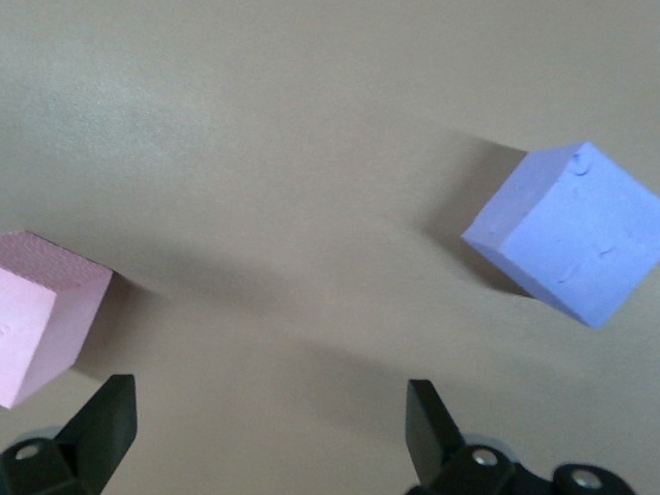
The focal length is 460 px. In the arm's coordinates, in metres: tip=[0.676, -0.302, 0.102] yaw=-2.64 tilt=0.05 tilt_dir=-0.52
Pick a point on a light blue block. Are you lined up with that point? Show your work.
Light blue block: at (576, 231)
Spot straight below the gripper: (289, 325)
Offset right in the image ≈ 0.131 m
Offset up in the image ≈ 0.057 m
Image right, in the arm's axes = (cos(yaw), sin(yaw)) = (cos(-2.64), sin(-2.64)) = (-0.877, -0.481)
Image up, in the arm's axes = (-sin(yaw), cos(yaw)) = (0.481, -0.877)
Move = offset right · image right + offset up · image up = 0.131 · (-0.877, -0.481) + 0.057 · (0.481, -0.877) = (-0.087, -0.113) m
New position = tip + move = (0.676, -0.302) + (-0.087, -0.113) = (0.589, -0.415) m
Distance to move = √((-0.087)² + (-0.113)²) = 0.143 m
Lined up (within 0.02 m)? 0.143 ≥ 0.02, so no
